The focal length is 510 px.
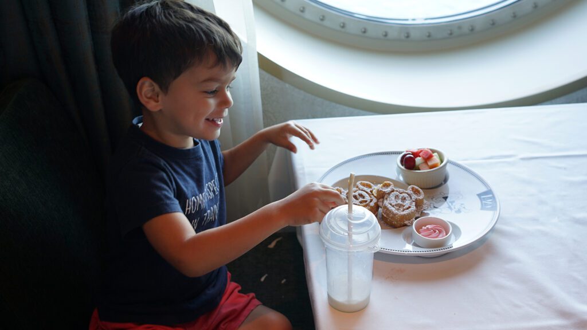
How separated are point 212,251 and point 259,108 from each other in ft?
2.34

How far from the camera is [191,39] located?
2.94ft

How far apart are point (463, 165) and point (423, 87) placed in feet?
2.26

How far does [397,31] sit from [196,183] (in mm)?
1103

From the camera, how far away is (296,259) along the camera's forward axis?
69.0 inches

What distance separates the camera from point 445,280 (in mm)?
809

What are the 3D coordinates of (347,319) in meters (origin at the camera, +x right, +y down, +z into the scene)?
(0.08, 0.22, 0.74)

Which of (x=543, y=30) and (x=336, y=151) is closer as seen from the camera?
(x=336, y=151)

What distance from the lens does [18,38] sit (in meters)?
1.16

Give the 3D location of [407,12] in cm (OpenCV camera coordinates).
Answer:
(43, -57, 190)

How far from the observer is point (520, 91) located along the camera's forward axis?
164cm

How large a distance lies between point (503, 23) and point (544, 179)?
3.18ft

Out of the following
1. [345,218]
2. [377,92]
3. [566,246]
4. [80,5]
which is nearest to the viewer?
[345,218]

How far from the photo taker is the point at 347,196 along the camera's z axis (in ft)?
3.16

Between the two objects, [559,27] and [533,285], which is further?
[559,27]

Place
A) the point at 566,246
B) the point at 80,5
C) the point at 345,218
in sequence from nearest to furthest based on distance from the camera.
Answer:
the point at 345,218 < the point at 566,246 < the point at 80,5

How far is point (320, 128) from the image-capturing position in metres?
1.31

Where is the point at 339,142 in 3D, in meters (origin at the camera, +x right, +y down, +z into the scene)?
(0.11, -0.06, 1.24)

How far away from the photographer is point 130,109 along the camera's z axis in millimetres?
1311

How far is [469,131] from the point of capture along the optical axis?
127 centimetres

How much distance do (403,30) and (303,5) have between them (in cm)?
37

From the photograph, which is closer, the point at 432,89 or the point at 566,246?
the point at 566,246

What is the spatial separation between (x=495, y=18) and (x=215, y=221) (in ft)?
4.34
